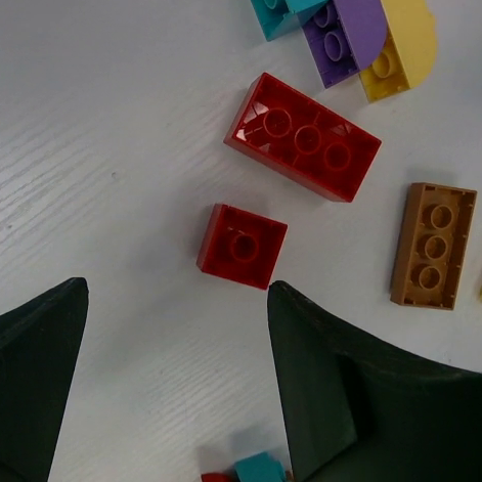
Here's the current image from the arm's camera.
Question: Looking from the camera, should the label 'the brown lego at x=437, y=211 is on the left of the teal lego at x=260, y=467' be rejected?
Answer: Yes.

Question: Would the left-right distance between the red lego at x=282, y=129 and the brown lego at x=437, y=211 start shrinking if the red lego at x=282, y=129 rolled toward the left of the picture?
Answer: No.

